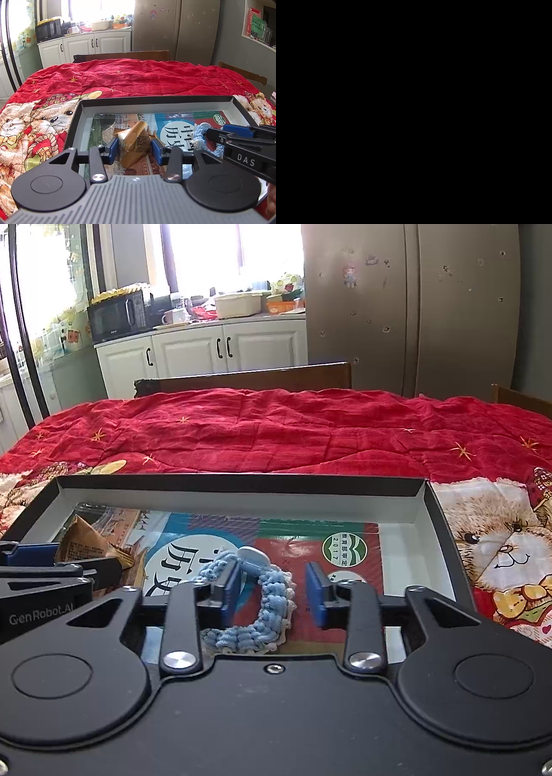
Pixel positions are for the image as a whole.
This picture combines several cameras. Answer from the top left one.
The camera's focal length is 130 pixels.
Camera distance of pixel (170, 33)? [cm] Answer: 106.5 cm.
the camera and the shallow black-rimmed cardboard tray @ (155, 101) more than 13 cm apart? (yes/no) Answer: Yes.
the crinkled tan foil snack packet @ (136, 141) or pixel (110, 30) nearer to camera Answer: The crinkled tan foil snack packet @ (136, 141).
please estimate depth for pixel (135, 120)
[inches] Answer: 8.4 in.
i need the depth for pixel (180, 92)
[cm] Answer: 30.1 cm.
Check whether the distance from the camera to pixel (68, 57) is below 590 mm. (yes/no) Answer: No.
